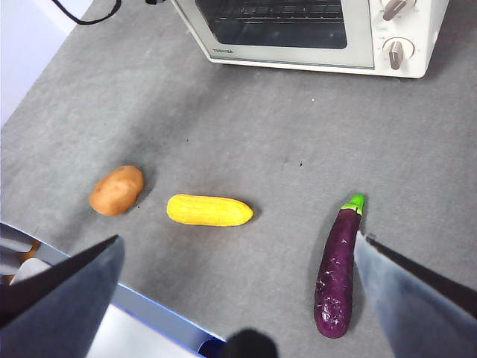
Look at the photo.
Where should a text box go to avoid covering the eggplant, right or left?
Left
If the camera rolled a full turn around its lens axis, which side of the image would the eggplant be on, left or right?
Right
